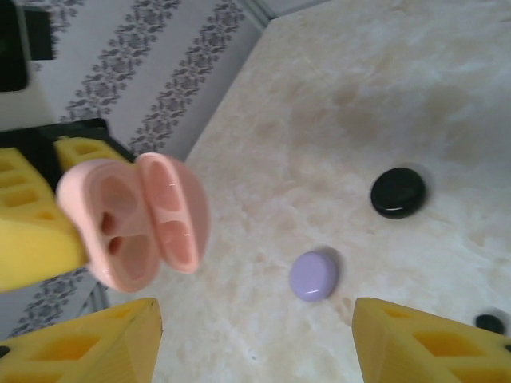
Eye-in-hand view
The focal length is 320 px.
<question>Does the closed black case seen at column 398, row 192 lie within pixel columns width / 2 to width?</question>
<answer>yes</answer>
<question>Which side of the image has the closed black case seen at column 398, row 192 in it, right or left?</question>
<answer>right</answer>
